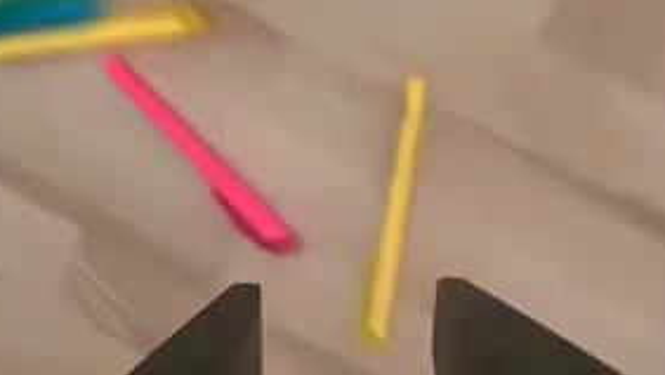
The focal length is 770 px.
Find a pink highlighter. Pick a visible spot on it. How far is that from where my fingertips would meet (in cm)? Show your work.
Where the fingertips would meet: at (353, 312), depth ~ 10.9 cm
Pink highlighter: at (255, 220), depth ~ 37.9 cm
Ahead = object depth - fingertip depth = 37.9 - 10.9 = 27.0 cm
Right of the fingertips ~ -2.2 cm
Down from the fingertips ~ 0.0 cm
Total distance = sqrt(ahead**2 + right**2 + down**2) = sqrt(27.0**2 + (-2.2)**2 + 0.0**2) = 27.1 cm
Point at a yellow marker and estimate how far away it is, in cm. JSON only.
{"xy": [168, 24], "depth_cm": 37.6}
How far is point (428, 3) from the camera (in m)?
0.358
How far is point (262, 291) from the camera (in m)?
0.393
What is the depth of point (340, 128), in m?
0.374
